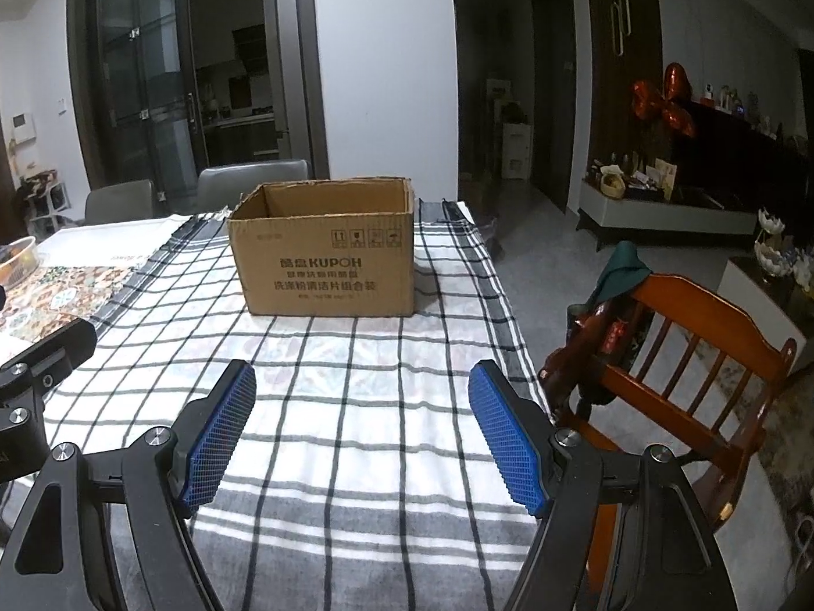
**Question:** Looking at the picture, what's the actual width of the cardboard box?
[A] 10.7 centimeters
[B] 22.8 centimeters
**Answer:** B

